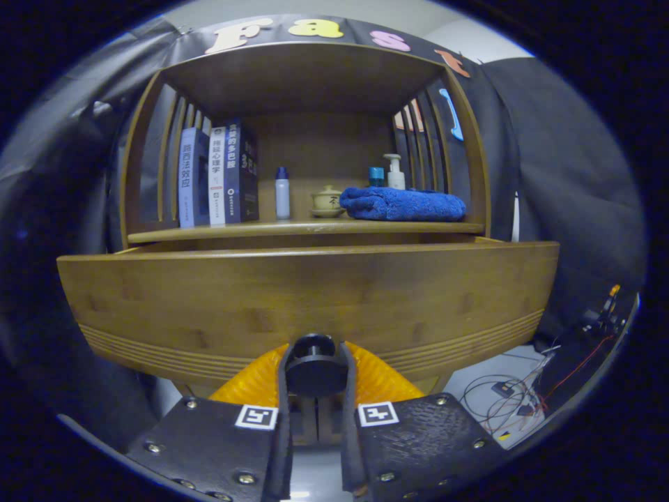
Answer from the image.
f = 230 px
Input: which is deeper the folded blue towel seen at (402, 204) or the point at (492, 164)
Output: point at (492, 164)
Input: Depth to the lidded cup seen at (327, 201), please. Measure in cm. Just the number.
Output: 49
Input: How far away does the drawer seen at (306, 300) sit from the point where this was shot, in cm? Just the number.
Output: 13
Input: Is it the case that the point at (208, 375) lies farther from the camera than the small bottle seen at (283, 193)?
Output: No.
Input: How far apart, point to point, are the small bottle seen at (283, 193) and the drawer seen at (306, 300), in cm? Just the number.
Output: 41
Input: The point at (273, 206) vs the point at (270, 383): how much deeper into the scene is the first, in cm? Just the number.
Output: 50
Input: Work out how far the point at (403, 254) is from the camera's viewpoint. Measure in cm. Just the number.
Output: 13
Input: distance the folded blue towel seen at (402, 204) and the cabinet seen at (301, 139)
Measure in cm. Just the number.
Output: 43
